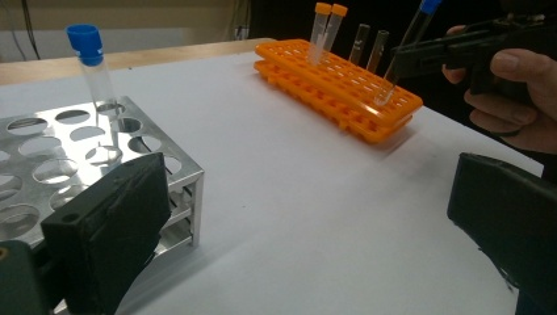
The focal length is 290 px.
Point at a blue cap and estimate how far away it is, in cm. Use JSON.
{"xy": [84, 36], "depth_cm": 15.7}
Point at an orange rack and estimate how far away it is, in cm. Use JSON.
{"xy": [333, 85], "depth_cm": 38.0}
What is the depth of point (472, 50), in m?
0.24
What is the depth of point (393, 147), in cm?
38.9
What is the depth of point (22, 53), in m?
1.22
